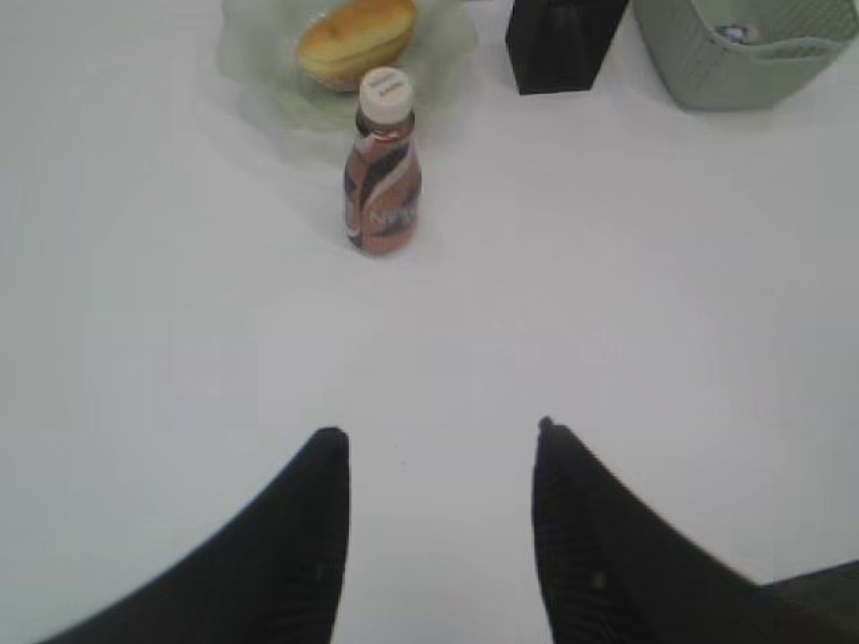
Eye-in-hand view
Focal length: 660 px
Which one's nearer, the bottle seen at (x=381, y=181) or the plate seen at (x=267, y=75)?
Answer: The closer one is the bottle.
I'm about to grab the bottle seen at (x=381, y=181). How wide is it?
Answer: Somewhere near 5.0 cm.
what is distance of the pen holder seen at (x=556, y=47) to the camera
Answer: 57.1 cm.
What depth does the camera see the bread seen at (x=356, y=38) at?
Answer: I'd say 53.6 cm.
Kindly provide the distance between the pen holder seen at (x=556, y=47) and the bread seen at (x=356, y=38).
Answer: About 17.2 cm apart.
